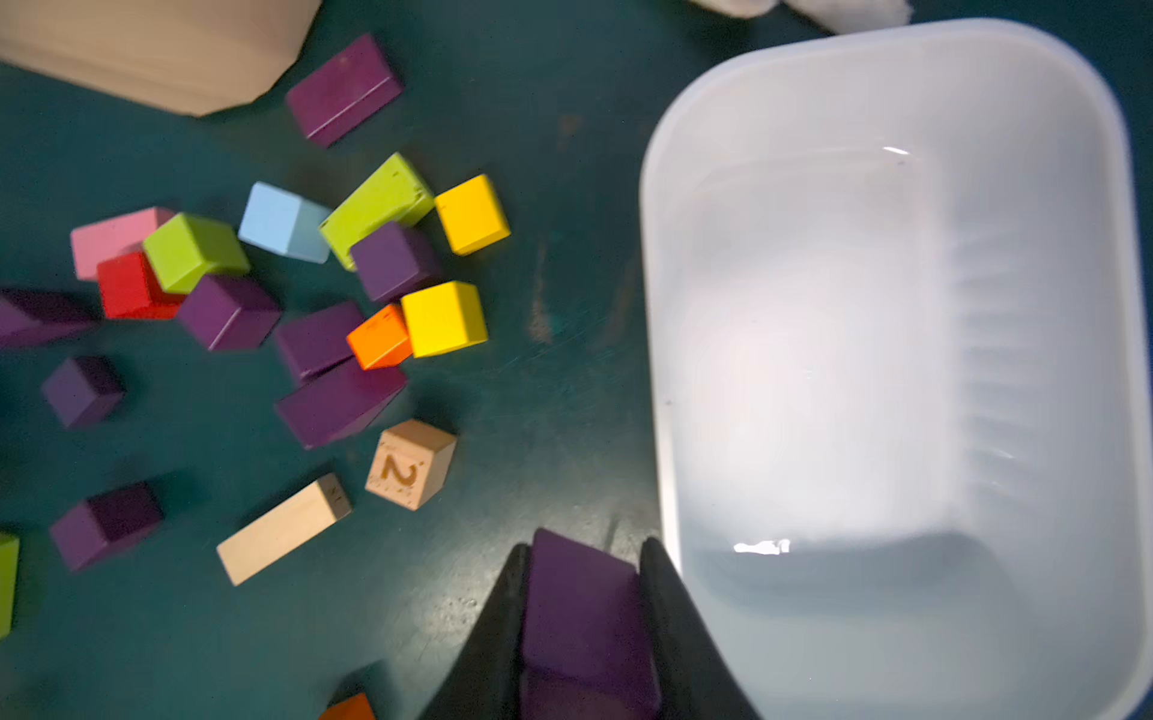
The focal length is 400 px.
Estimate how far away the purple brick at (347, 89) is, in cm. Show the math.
Physical size: about 6.0 cm
Opposite edges: (299, 124), (385, 62)
Size in the image = sqrt((385 - 299)^2 + (124 - 62)^2) = 106 px
Distance = focal length * physical size / size in the image = 400 * 6.0 / 106 = 22.6 cm
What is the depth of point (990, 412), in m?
0.189
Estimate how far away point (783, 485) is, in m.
0.206
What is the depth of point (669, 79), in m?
0.218
